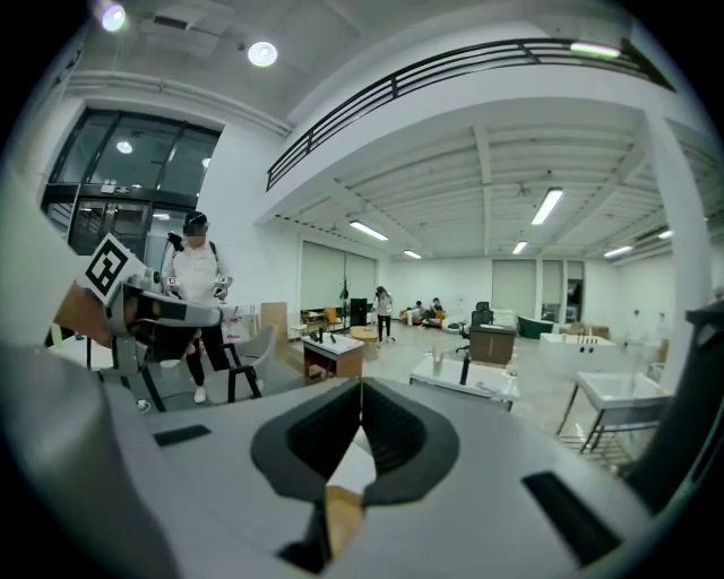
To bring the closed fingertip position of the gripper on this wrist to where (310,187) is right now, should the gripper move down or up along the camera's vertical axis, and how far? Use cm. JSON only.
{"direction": "up", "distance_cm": 142.0}

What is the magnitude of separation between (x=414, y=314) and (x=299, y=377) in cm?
482.3

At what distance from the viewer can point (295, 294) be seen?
13.093ft

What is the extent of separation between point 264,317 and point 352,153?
337.7 cm

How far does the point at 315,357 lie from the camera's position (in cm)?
187.2

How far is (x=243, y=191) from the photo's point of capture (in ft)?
9.207

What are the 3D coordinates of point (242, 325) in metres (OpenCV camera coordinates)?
(-2.096, 0.556, 2.567)

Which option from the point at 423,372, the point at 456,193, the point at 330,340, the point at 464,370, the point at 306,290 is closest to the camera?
the point at 464,370

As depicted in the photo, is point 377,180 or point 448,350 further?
point 448,350

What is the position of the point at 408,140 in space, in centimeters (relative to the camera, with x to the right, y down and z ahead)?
(38.9, -131.9, 116.1)

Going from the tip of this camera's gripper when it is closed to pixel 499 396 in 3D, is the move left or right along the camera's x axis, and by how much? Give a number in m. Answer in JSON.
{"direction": "right", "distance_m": 0.794}

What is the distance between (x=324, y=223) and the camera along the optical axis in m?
3.902

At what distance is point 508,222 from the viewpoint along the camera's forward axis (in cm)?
281.2

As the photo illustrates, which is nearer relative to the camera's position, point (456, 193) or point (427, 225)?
point (456, 193)

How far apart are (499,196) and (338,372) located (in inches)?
131.92

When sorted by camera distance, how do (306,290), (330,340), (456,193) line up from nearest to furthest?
(330,340) < (456,193) < (306,290)

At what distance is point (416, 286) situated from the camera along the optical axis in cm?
598.2

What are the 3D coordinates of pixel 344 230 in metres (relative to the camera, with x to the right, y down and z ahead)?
(-0.514, -1.665, 4.339)

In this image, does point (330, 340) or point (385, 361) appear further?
point (385, 361)

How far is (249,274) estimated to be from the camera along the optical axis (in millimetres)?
3121

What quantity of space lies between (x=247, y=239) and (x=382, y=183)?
2827 mm

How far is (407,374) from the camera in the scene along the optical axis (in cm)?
251.8

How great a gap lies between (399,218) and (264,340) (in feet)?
11.228

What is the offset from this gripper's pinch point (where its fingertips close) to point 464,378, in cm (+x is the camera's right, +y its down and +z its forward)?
(62.8, 47.5, 79.6)

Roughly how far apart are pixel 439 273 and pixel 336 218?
3.869 m

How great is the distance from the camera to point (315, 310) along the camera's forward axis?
453.9cm

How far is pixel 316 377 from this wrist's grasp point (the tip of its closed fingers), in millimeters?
2306
